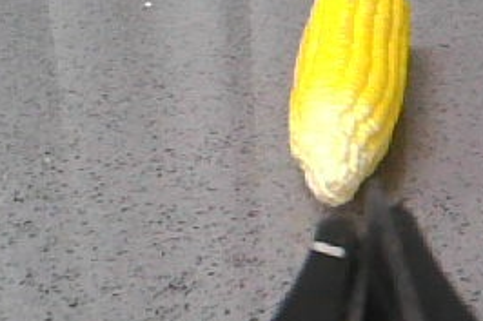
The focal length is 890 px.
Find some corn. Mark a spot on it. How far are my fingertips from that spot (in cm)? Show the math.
Where the fingertips would meet: at (376, 282), depth: about 11.7 cm
Corn: at (351, 78), depth: about 33.9 cm
Forward = object depth - fingertip depth = 33.9 - 11.7 = 22.2 cm
Right of the fingertips: about -0.4 cm
Down from the fingertips: about -1.6 cm
Total distance = sqrt(forward^2 + right^2 + down^2) = sqrt(22.2^2 + (-0.4)^2 + (-1.6)^2) = 22.3 cm
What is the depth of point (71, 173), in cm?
35.6
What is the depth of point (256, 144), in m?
0.378
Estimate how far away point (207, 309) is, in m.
0.275
